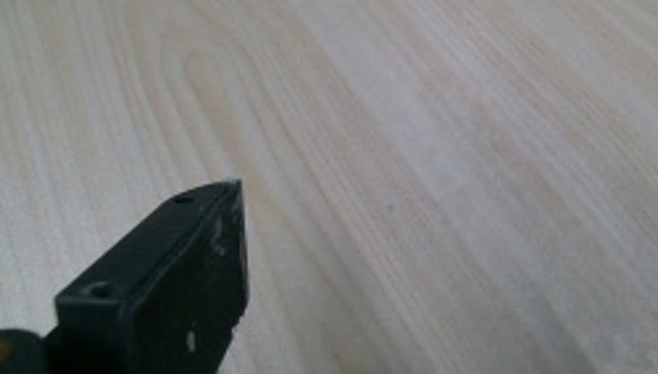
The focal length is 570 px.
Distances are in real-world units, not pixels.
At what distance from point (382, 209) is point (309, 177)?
0.88 inches

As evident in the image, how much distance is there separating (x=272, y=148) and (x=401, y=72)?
0.146ft

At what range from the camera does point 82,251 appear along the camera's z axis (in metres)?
0.157

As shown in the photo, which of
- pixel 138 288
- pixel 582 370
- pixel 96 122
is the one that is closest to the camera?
pixel 138 288

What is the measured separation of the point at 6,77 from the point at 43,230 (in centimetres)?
5.8

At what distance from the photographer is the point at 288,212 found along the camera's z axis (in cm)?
15.4

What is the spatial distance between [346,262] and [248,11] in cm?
9.2

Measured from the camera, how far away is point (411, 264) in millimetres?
142

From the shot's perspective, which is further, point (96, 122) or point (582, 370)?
point (96, 122)

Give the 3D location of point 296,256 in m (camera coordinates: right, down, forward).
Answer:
(-0.008, 0.018, 0.147)

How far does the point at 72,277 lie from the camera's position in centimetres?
15.4

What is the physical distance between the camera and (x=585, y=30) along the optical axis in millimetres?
167

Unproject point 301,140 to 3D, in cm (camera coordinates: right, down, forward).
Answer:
(-0.7, -1.3, 16.3)

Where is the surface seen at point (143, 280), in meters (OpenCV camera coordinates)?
(-0.022, 0.011, 0.072)

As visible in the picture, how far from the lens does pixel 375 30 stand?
0.178 m

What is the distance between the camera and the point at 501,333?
0.131 meters

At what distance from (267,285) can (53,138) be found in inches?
3.16

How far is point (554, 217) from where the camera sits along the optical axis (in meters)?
0.141

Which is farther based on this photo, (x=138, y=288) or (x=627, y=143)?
(x=627, y=143)

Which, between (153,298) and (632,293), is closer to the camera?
(153,298)

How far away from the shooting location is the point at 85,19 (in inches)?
7.76

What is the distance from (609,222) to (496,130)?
3.9cm

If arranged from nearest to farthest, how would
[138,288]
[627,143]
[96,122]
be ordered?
[138,288]
[627,143]
[96,122]
